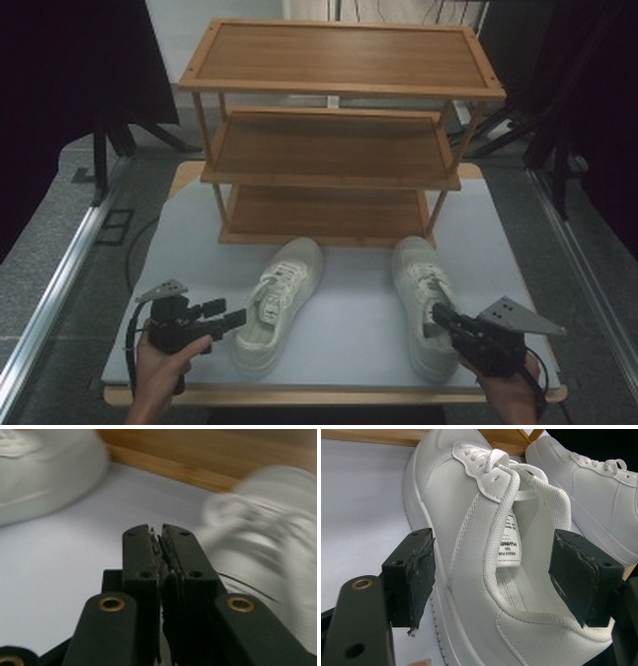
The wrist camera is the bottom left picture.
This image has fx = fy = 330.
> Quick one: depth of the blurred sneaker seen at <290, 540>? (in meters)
Around 0.152 meters.
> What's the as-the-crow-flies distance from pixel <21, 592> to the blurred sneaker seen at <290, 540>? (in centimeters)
The distance is about 21.0 centimeters.
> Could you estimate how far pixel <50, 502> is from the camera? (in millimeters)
319 millimeters.
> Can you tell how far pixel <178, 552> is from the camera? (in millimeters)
Pixel <178, 552> sits about 90 millimeters away.
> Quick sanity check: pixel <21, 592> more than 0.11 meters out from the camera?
yes
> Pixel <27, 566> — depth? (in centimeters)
The camera is 28.1 centimeters from pixel <27, 566>.
